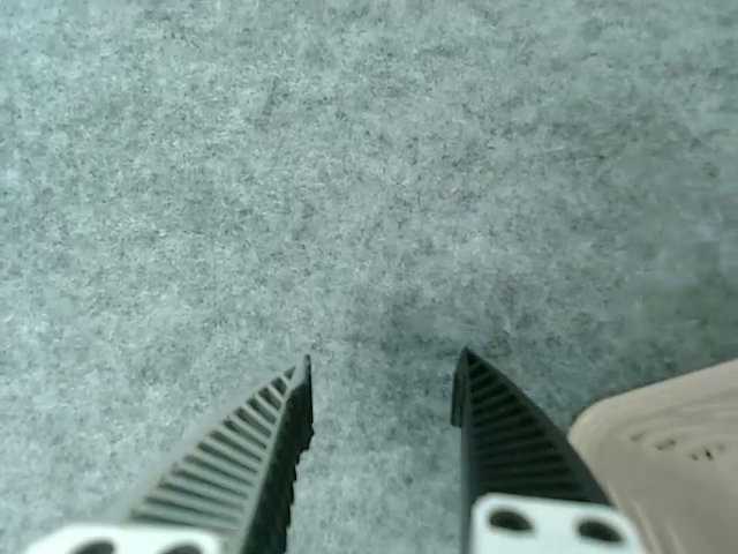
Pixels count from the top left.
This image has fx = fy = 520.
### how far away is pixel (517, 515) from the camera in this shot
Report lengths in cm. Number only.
7.4

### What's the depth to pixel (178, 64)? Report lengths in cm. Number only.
17.1

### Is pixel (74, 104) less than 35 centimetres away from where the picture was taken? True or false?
True

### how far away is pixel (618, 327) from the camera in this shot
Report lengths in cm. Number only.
16.4

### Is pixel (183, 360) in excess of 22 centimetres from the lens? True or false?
False

